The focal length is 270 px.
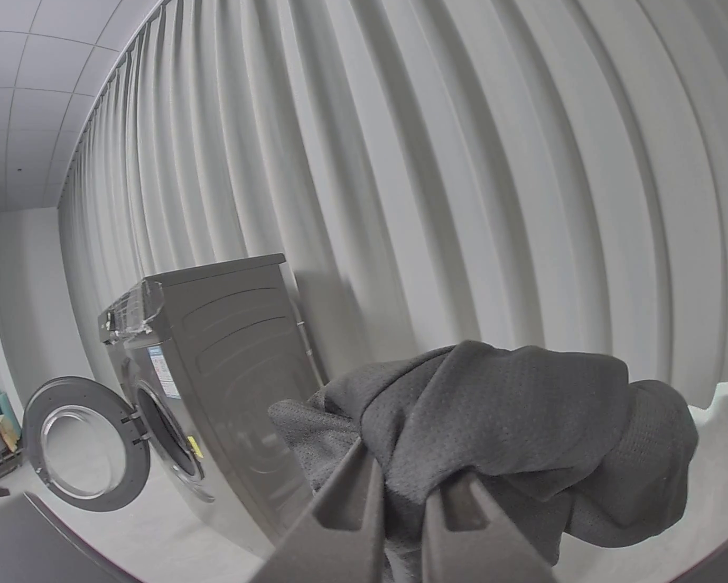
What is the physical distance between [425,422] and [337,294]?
894 mm

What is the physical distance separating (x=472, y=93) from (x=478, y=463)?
845mm

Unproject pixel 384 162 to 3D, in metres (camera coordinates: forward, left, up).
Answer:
(0.770, -0.055, 0.384)

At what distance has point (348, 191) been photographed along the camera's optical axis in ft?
2.683

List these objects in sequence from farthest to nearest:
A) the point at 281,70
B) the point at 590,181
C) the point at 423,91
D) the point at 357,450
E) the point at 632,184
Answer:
the point at 281,70 > the point at 423,91 > the point at 590,181 > the point at 632,184 > the point at 357,450

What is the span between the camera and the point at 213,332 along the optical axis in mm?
567

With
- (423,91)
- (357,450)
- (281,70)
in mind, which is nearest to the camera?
(357,450)

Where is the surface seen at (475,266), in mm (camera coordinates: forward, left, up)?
(728, -311, 70)

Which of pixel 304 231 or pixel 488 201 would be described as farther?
pixel 304 231

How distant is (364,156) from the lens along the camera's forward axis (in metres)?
0.827

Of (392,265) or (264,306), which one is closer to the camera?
(264,306)

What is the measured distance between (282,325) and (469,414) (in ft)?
2.402

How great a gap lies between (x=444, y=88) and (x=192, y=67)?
4.140 ft

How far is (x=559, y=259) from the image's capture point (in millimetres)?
608

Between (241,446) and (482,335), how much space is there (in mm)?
704

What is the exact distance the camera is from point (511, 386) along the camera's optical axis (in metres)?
0.074

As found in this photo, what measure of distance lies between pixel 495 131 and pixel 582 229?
0.358 m

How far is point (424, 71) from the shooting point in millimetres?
634

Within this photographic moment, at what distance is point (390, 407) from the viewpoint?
78mm

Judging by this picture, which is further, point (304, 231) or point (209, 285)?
point (304, 231)

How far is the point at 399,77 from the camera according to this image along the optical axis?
0.678 meters

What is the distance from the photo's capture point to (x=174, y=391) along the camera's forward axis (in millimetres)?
478

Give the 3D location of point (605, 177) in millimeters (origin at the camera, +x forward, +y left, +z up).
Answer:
(515, -622, 297)
